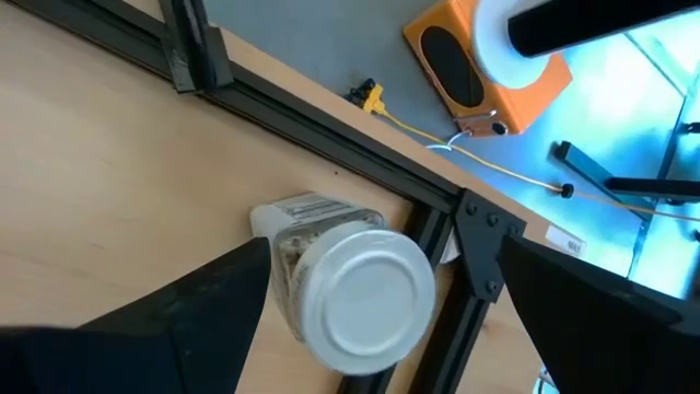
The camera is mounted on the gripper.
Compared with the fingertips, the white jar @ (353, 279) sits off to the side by 0.9 cm to the left.
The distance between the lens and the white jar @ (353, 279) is 10.6 cm.
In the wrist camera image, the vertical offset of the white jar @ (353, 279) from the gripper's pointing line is 0.5 cm down.
